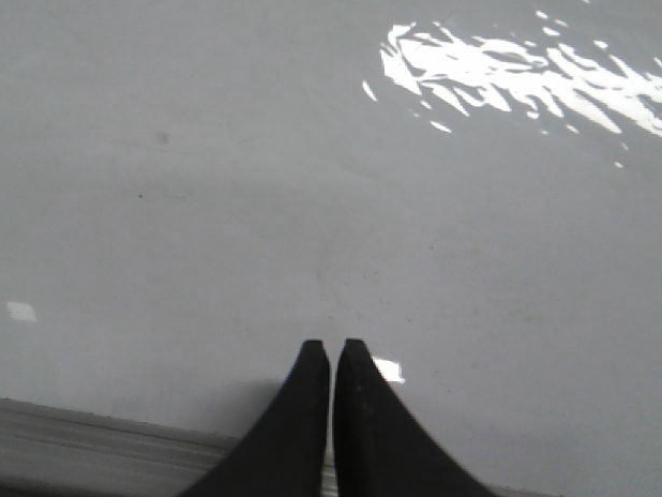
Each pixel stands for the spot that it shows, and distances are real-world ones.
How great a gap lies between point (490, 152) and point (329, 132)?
51mm

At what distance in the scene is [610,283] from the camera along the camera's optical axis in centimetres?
16.4

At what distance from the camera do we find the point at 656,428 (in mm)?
159

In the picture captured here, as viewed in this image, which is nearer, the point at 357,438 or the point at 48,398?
the point at 357,438

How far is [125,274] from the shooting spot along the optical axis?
0.15 meters

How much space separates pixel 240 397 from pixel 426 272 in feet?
0.21

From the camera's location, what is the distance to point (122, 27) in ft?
0.53

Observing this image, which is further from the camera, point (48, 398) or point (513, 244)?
point (513, 244)

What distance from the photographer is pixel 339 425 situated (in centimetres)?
10.0

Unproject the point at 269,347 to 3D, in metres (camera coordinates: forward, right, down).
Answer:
(0.150, -0.017, 0.028)

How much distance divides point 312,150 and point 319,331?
5.4 cm

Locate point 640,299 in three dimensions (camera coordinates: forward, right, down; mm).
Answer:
(165, 96, 16)

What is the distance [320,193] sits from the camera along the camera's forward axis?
0.517 feet

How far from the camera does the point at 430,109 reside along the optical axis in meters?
0.17

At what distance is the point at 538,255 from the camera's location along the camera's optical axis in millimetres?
163

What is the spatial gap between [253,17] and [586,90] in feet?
0.36

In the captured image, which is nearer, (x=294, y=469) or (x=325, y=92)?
(x=294, y=469)

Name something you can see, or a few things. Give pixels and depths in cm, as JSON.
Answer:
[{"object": "board", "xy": [315, 185], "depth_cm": 15.8}]
